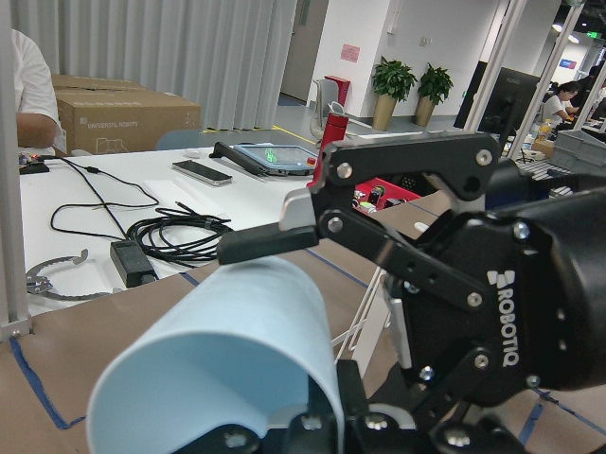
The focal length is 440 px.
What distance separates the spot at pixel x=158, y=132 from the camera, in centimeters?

294.9 centimeters

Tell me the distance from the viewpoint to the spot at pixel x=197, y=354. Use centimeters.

16.2 centimeters

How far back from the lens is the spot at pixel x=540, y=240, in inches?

6.2 inches

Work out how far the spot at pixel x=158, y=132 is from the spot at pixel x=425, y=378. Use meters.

3.047 meters

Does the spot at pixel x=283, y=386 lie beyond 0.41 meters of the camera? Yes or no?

no

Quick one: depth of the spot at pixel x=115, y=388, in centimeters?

13.1 centimeters

